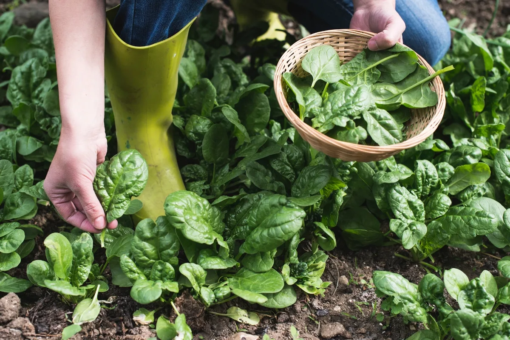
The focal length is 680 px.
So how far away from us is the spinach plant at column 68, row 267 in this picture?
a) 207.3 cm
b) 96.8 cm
b
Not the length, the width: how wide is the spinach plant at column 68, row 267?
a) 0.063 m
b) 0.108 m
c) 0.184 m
b
